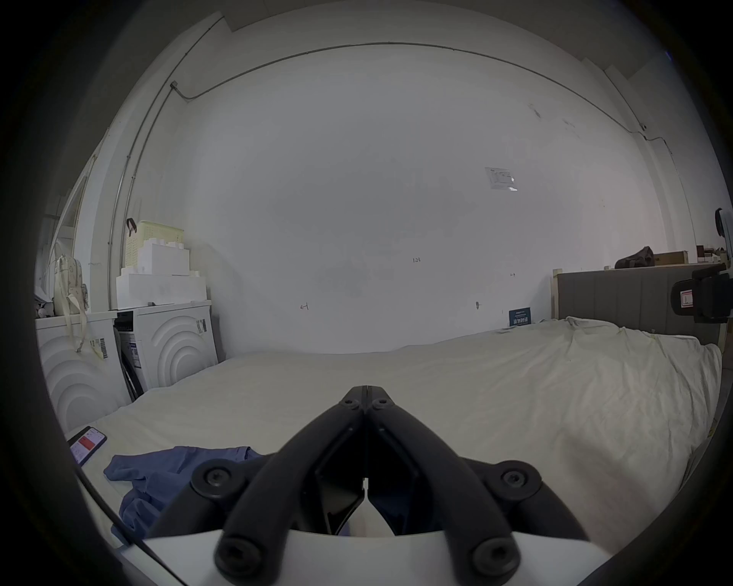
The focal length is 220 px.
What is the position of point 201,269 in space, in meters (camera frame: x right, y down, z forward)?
(-1.135, -0.164, 1.203)

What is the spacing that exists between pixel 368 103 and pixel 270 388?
5.724ft

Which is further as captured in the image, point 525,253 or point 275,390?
point 525,253

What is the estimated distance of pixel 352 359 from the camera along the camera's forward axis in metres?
0.979

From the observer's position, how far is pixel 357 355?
1.043 metres

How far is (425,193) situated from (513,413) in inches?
44.91

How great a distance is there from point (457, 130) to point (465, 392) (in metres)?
1.534

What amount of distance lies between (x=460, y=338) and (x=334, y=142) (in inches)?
54.39

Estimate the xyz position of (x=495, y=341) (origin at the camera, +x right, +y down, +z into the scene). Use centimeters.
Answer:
(61.7, 23.1, 90.9)

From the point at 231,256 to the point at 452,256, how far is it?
134.2 centimetres

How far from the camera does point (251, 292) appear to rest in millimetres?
1189

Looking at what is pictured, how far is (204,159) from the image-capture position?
3.857 feet

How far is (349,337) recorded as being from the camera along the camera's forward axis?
116.6cm

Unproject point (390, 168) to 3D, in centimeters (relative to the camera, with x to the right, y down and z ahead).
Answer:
(13.9, -73.7, 113.3)

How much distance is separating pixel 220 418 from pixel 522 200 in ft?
6.054

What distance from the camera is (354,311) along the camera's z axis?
1.163 metres

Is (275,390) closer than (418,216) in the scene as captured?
Yes

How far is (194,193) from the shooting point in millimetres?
1191

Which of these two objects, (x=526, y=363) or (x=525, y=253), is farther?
(x=525, y=253)

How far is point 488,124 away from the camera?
109.3cm

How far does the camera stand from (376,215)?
114.5 cm
